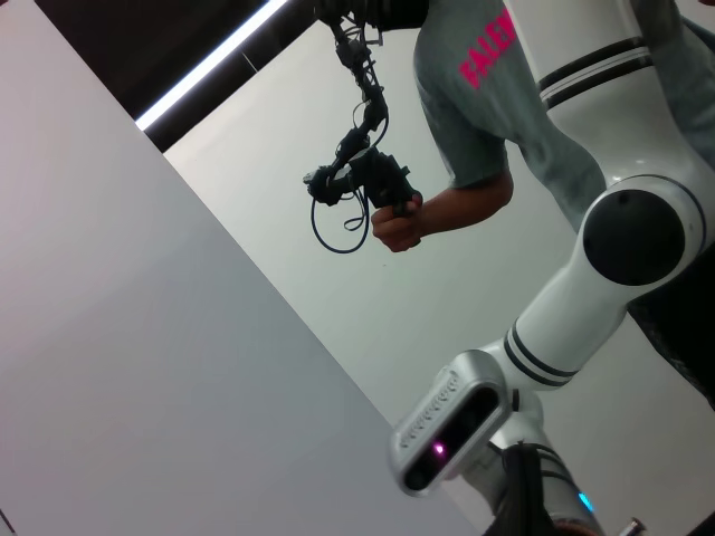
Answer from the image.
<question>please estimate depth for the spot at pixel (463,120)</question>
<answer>Approximately 4.0ft.</answer>
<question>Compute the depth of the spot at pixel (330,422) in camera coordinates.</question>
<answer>Roughly 2.6ft from the viewpoint.</answer>
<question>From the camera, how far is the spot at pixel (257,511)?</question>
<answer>About 2.5ft from the camera.</answer>
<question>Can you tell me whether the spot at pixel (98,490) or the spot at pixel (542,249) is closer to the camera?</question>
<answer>Closer: the spot at pixel (98,490)</answer>
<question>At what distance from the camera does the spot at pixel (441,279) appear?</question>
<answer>It's about 8.5ft away.</answer>
